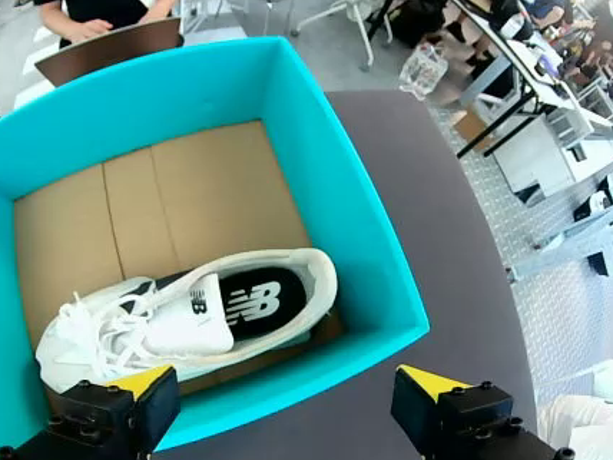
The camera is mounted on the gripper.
**When you look at this photo, can you tell me which of the two, point (424, 69) or the white shoe at (188, 317), is positioned farther away from the camera that took it?**
point (424, 69)

**How far from the camera would you say point (244, 346) is?**
~210 millimetres

**What's the distance from my viewpoint to point (340, 65)?**
~1648 millimetres

**Give me the range from the camera to point (73, 105).**
~204 millimetres

**How far back from the lens is point (504, 131)?**
~1565 millimetres

